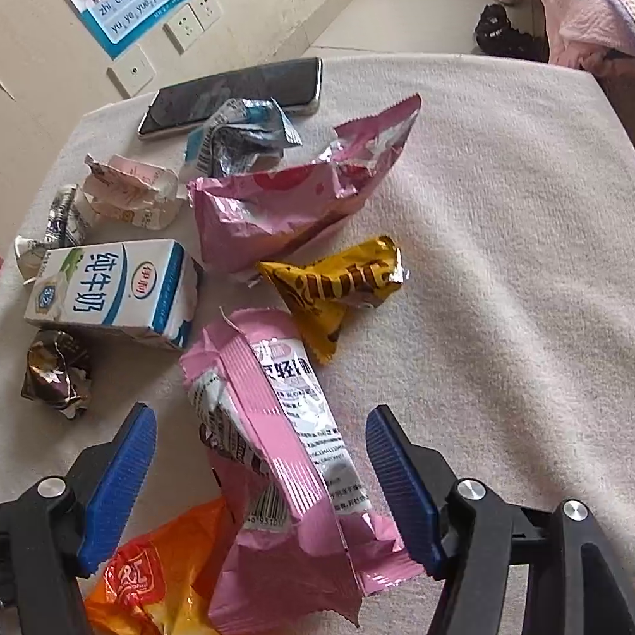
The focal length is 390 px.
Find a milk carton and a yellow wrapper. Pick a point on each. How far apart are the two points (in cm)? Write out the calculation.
Milk carton: at (117, 294), depth: about 19.7 cm
Yellow wrapper: at (338, 284), depth: about 15.6 cm
Difference across the image: about 10.8 cm
Depth difference = 19.7 - 15.6 = 4.1 cm
Distance = sqrt(difference across the image^2 + depth difference^2) = sqrt(10.8^2 + 4.1^2) = 11.6 cm
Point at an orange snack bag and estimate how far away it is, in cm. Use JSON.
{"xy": [171, 604], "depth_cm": 12.4}
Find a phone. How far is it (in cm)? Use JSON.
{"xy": [234, 88], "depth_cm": 28.6}
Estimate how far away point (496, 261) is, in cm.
17.4
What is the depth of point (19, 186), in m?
0.553
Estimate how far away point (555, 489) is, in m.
0.123
